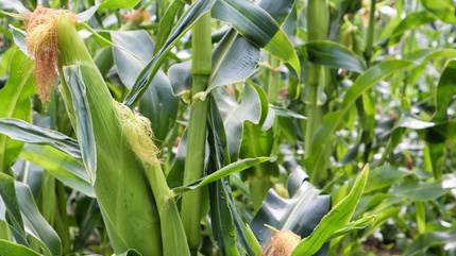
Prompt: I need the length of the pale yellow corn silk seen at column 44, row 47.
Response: About 92 millimeters.

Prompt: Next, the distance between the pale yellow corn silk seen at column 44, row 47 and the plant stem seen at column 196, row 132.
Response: About 187 millimeters, straight-line.

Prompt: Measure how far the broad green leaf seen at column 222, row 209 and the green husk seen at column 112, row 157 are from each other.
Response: I get 146 millimeters.

